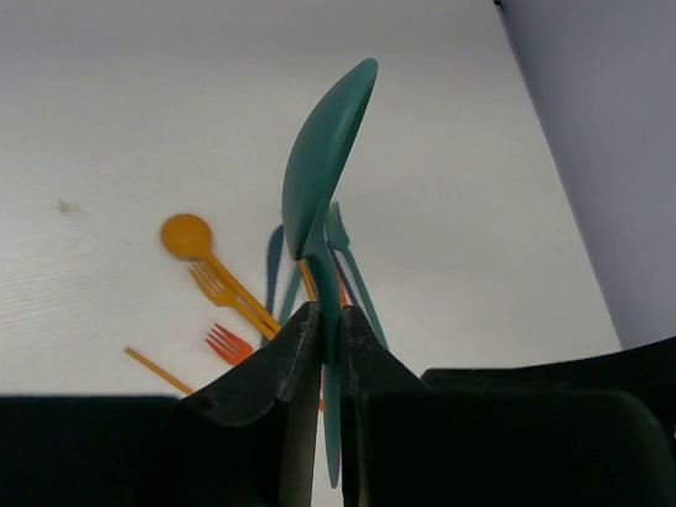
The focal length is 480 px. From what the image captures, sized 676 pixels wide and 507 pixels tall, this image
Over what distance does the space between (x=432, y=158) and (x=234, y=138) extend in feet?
0.796

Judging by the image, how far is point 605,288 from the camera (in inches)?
27.70

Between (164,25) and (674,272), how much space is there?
67.9 cm

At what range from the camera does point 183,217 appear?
42.6cm

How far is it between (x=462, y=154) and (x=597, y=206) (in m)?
0.245

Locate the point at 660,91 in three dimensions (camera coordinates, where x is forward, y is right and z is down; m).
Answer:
(0.591, 0.409, -0.206)

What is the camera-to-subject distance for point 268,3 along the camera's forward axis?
52.8 cm

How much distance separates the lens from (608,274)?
697 millimetres

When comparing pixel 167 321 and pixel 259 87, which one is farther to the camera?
pixel 259 87

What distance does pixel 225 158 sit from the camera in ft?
1.515

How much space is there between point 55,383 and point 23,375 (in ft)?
0.071

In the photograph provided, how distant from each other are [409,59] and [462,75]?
86mm

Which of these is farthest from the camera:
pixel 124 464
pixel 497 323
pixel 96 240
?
pixel 497 323

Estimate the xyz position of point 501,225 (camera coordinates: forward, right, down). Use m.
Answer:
(0.606, 0.209, -0.035)

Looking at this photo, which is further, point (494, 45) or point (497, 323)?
point (494, 45)

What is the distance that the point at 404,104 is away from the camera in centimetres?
58.1

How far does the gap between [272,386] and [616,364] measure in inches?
5.34

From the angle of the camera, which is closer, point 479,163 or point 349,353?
point 349,353

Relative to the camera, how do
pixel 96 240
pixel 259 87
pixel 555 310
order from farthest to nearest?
1. pixel 555 310
2. pixel 259 87
3. pixel 96 240

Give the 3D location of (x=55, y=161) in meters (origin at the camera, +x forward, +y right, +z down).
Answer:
(0.395, -0.231, -0.076)

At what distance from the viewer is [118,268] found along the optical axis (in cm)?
39.6

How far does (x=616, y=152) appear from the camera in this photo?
25.67 inches

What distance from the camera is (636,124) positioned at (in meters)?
0.623
